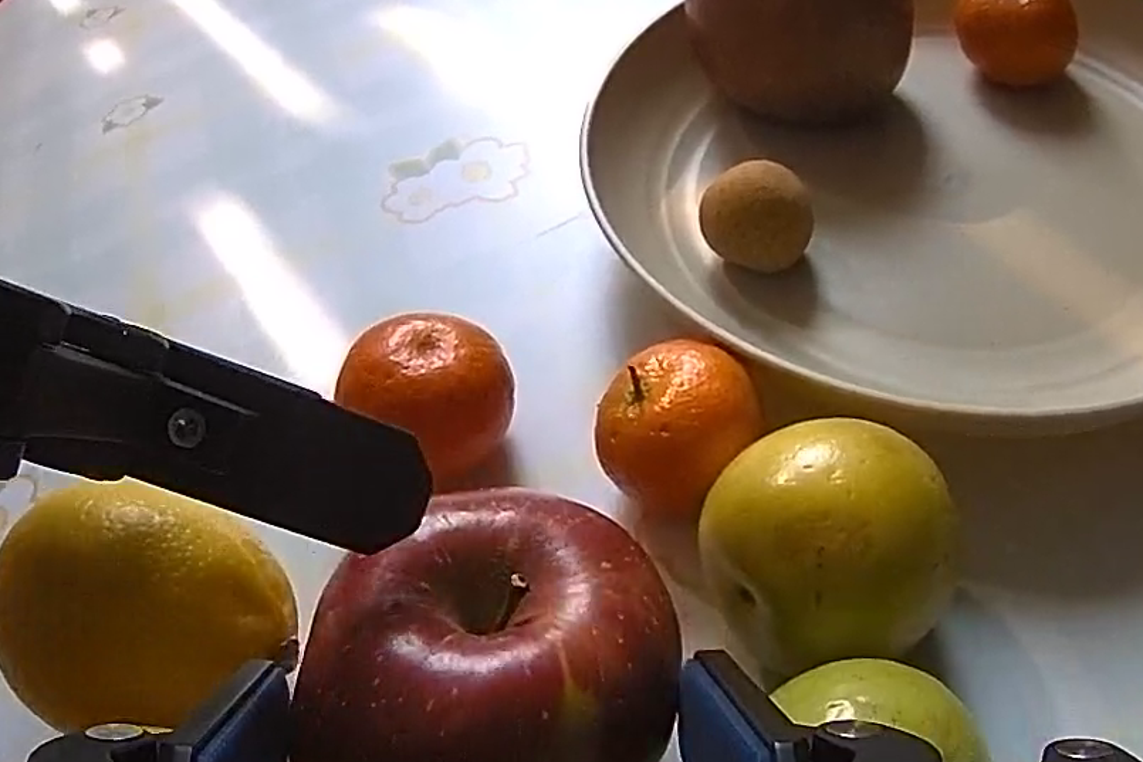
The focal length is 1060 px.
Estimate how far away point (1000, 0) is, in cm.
25.7
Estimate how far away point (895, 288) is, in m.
0.239
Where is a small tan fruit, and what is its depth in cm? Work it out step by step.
Position in the image: (756, 212)
Edges: (756, 161), (756, 273)
Size in the image = 273 - 161 = 112 px
Physical size ≈ 2.6 cm
Depth = focal length * physical size / size in the image = 1060 * 2.6 / 112 = 24.6 cm
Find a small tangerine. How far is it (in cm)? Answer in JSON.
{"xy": [1014, 23], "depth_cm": 25.6}
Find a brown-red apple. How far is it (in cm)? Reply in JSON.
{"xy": [798, 6], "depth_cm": 24.6}
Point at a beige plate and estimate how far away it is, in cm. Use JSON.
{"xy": [1103, 297], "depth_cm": 22.2}
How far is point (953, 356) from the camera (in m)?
0.223
